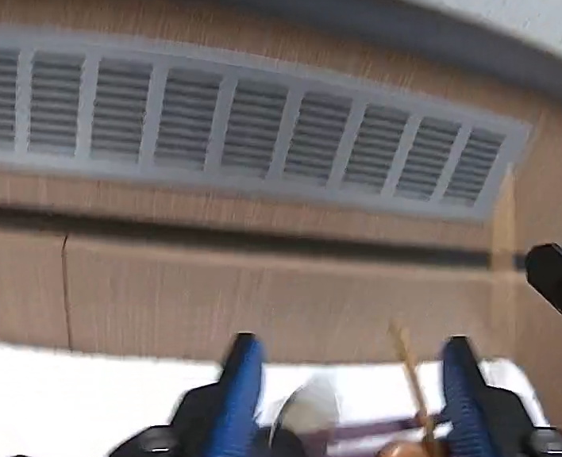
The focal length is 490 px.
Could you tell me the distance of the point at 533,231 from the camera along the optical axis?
355 millimetres

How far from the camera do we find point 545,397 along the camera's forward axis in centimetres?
52.8

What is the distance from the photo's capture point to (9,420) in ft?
0.89

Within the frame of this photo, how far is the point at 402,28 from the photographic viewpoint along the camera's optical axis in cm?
24.9

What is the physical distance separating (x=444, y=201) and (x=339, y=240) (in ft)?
0.25

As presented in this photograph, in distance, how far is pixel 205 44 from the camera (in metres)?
0.24

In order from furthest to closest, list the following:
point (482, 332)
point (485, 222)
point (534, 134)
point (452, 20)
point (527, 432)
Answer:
point (482, 332) → point (485, 222) → point (534, 134) → point (452, 20) → point (527, 432)

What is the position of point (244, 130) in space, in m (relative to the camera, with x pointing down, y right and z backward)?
(-0.054, -0.021, -0.269)

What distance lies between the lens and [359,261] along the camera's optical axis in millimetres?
350

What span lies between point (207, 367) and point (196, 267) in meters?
0.09

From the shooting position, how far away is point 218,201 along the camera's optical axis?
0.957 feet

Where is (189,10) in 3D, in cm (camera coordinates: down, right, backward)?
(-10.8, -4.9, -22.7)

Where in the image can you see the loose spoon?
(303, 410)

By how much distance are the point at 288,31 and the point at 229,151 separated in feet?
0.24

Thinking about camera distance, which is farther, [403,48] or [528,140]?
[528,140]

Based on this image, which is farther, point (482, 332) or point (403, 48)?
point (482, 332)

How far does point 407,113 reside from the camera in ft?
0.91
